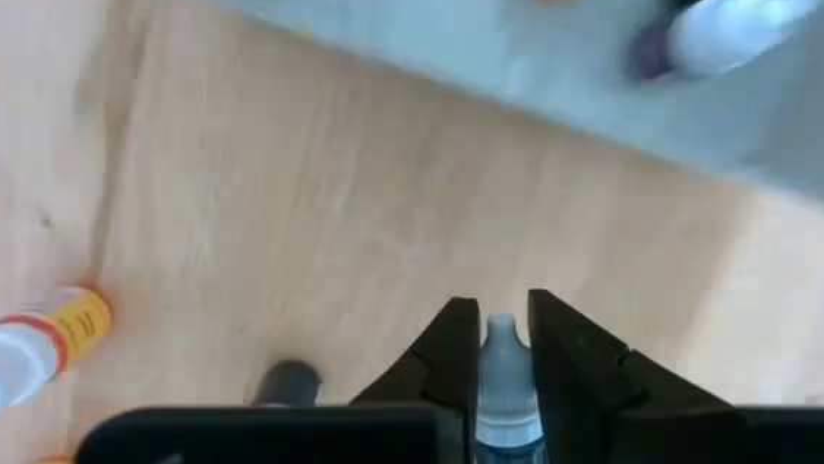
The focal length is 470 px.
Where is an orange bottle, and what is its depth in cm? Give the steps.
Location: (46, 338)
Opposite edges: (22, 311), (54, 377)
Apparent size = sqrt((54 - 22)^2 + (377 - 311)^2) = 73 px
Physical size ≈ 1.7 cm
Distance from the camera = focal length * physical size / apparent size = 470 * 1.7 / 73 = 10.9 cm
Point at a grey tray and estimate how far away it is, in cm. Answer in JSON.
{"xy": [805, 123], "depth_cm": 14.8}
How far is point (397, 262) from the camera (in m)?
0.147
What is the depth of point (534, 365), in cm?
9.3
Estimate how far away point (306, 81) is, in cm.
13.1
